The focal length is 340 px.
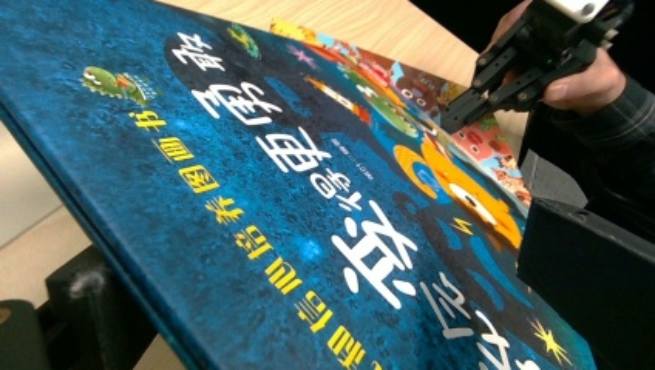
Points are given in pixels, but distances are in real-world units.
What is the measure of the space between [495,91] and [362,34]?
198 millimetres

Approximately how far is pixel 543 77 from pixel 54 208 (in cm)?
35.5

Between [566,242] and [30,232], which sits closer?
[566,242]

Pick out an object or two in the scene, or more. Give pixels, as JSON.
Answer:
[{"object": "book", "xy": [271, 191]}]

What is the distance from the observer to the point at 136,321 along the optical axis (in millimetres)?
63

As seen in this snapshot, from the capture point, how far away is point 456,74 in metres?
0.462

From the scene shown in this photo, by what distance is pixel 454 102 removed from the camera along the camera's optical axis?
0.972 ft

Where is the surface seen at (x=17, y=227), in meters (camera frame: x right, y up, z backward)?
(-0.160, -0.022, -0.172)

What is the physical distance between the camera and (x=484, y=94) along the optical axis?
31.6 centimetres

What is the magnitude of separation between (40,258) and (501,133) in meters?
0.389

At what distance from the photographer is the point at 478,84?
29.5 centimetres

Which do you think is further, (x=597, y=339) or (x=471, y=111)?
(x=471, y=111)

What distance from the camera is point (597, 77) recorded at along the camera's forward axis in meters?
0.284

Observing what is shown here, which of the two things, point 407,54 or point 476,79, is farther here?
point 407,54

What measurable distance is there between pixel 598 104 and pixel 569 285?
345 mm

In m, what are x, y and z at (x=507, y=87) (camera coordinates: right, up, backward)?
(0.154, 0.084, -0.285)

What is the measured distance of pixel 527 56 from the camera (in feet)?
0.949

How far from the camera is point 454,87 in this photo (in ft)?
1.228
